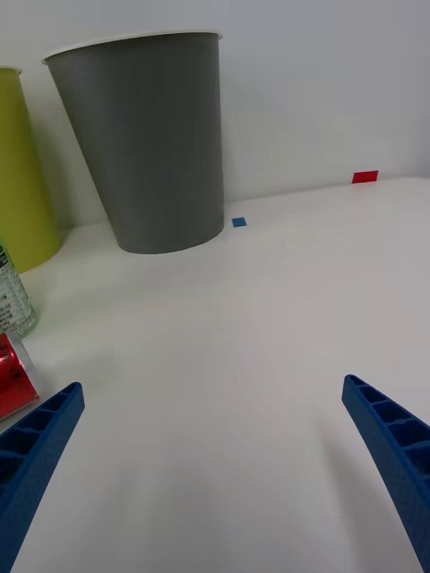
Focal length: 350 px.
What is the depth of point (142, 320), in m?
0.324
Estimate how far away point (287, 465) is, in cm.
18.7
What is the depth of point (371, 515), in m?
0.160
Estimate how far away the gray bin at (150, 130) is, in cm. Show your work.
Actual span ~ 23.0 cm
Edges: (130, 37), (146, 252)
Span in the image = sqrt((146 - 130)**2 + (252 - 37)**2) = 216 px
Depth = focal length * actual span / span in the image = 350 * 23.0 / 216 = 37.3 cm
